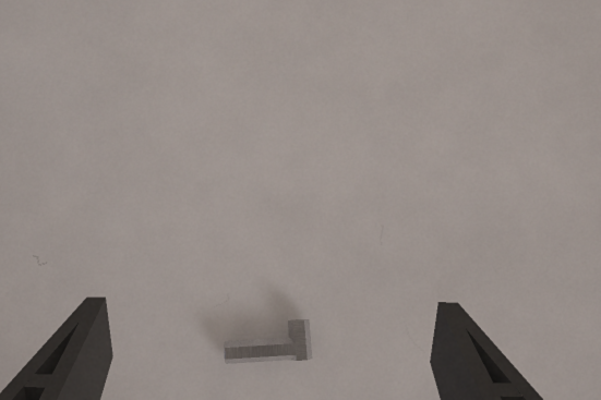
- Is the hex key higher or lower than the gripper's aim point in the wrist camera, and by what distance?
- Down by 0.086 meters
- Are my fingertips within 0.13 meters of the surface at (478, 97)? (yes/no)
- No
- Please estimate the fingertips' distance from the surface at (506, 17).
- 0.218 meters
- Determine whether the surface at (237, 234) is positioned to the right of the gripper in the frame. (yes/no)
- No
- By how much should the gripper move forward to bring its tips level with the hex key?
- 0.089 meters
- find the forward offset of the surface at (237, 234) from the fingertips along the gripper's axis
- 0.123 meters
- Sideways distance, fingertips to the hex key?
- Right by 0.002 meters
